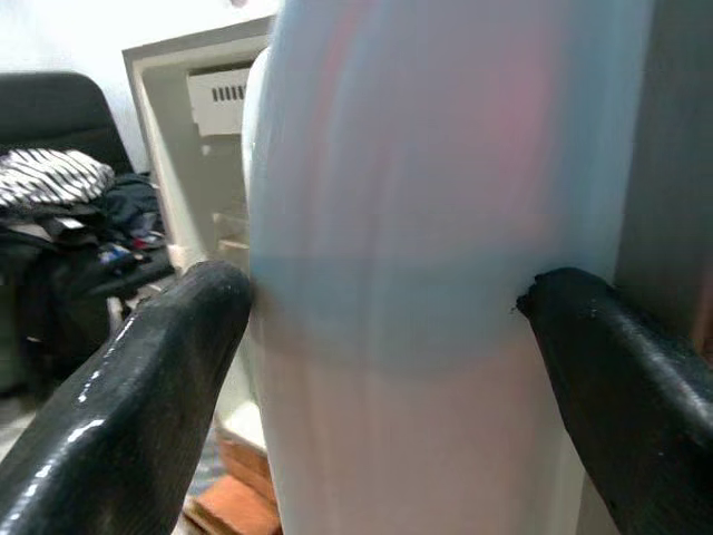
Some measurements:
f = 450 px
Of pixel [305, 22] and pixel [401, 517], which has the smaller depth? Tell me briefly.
pixel [305, 22]
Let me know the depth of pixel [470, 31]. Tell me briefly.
Pixel [470, 31] sits about 0.084 meters away.
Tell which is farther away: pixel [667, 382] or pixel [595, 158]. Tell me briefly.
Pixel [595, 158].
